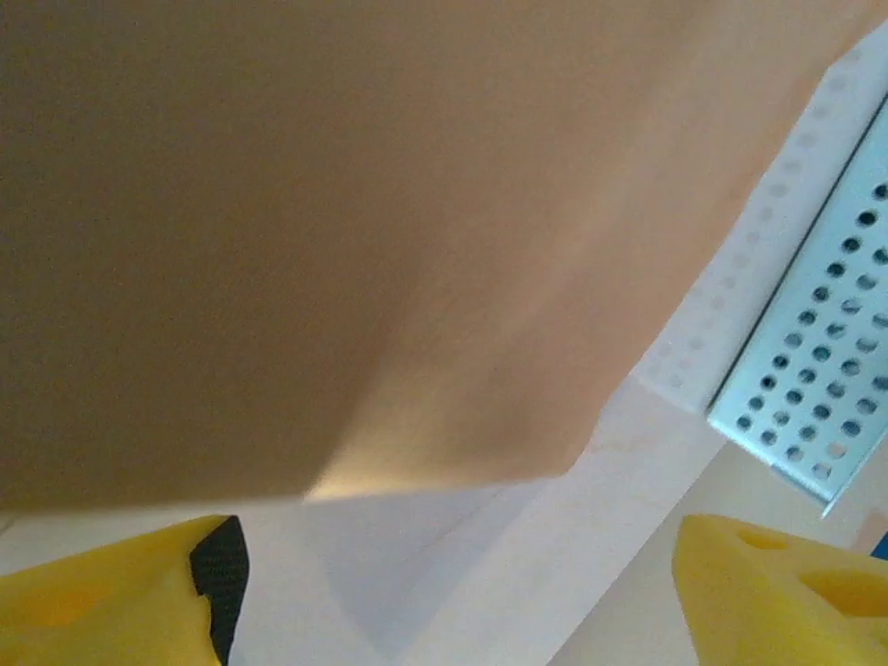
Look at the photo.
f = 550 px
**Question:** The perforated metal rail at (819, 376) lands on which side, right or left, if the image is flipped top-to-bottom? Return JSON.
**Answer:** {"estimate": "right"}

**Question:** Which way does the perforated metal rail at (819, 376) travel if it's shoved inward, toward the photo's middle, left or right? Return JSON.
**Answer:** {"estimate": "left"}

